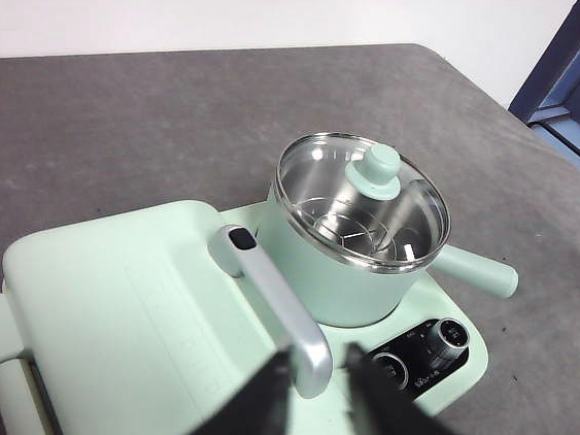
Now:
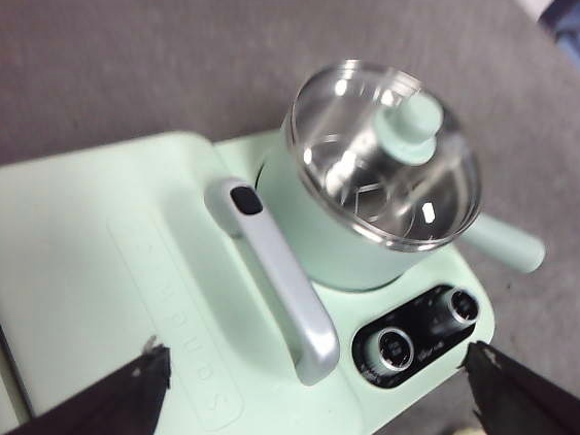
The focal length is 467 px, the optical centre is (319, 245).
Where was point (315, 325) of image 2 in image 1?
[307, 335]
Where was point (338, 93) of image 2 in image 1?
[316, 158]
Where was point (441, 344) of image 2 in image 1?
[437, 373]
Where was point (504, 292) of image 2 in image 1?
[500, 334]
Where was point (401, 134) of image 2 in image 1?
[370, 176]
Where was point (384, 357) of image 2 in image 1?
hidden
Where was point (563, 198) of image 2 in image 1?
[545, 248]
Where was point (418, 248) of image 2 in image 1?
[396, 270]
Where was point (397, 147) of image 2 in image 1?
[368, 188]
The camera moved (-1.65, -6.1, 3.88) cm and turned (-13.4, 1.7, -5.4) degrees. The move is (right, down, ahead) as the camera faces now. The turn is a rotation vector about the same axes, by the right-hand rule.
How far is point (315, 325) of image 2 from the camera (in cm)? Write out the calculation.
Same point in image 1: (307, 335)
Lens distortion: small
With the camera's turn undone = (307, 335) rotated by (13.4, -1.7, 5.4) degrees = (290, 223)
Disparity in y = 223 - 325 = -102 px
Pixels from centre = 223 - 245 = -22 px
Depth = (focal length * move down - pixels from centre * move ahead) / disparity = (467 * (-6.1) - (-22) * 3.88) / (-102) = (-2848.7 - (-85.36)) / (-102) = -2763.34 / (-102) = 27.1 cm
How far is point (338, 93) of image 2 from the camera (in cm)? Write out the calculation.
Same point in image 1: (316, 158)
Lens distortion: small
With the camera's turn undone = (316, 158) rotated by (13.4, -1.7, 5.4) degrees = (316, 37)
Disparity in y = 37 - 93 = -56 px
Pixels from centre = 37 - 245 = -208 px
Depth = (focal length * move down - pixels from centre * move ahead) / disparity = (467 * (-6.1) - (-208) * 3.88) / (-56) = (-2848.7 - (-807.04)) / (-56) = -2041.66 / (-56) = 36.5 cm
